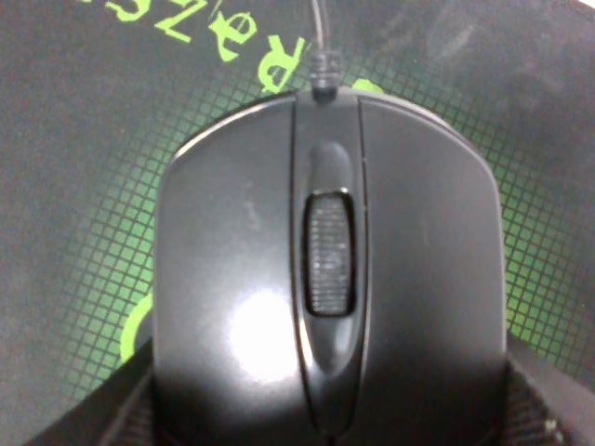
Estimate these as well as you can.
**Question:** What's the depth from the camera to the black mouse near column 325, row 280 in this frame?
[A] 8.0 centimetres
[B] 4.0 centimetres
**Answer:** A

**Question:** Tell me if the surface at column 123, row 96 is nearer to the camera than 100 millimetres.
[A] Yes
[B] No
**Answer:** B

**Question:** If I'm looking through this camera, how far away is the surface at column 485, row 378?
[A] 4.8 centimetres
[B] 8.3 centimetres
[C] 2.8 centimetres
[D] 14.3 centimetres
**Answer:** B

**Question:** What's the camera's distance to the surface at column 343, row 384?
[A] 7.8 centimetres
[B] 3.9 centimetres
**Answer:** A

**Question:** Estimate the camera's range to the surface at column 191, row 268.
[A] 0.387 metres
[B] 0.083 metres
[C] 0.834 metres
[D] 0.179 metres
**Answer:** B

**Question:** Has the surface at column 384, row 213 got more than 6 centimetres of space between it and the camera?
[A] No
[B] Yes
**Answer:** B

